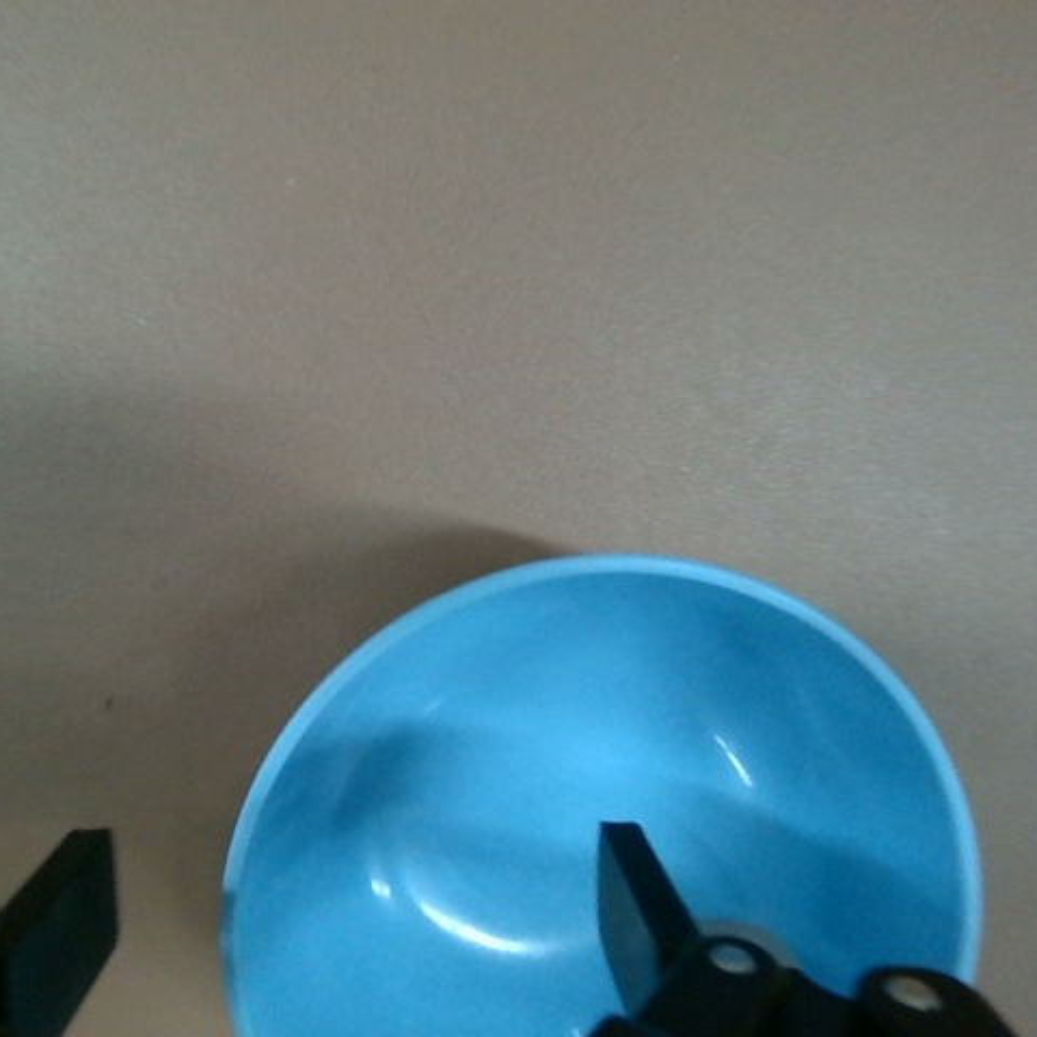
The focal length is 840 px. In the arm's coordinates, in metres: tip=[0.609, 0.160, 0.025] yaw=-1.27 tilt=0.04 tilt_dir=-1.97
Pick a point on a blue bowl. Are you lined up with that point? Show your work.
Blue bowl: at (413, 873)
Where the gripper would land: (363, 797)
Offset right in the picture ≈ 0.011 m
Offset up in the picture ≈ -0.019 m
Picture right, in the arm's axes = (cos(yaw), sin(yaw)) = (cos(-1.27), sin(-1.27)) = (0.296, -0.955)
Picture up, in the arm's axes = (-sin(yaw), cos(yaw)) = (0.955, 0.296)
Move = offset right × picture right + offset up × picture up = 0.011 × (0.296, -0.955) + (-0.019) × (0.955, 0.296) = (-0.015, -0.016) m
Target = tip + move = (0.609, 0.160) + (-0.015, -0.016) = (0.594, 0.144) m
Length of the move = √((-0.015)² + (-0.016)²) = 0.022 m
Lined up (within 0.02 m)? 0.022 ≥ 0.02, so no
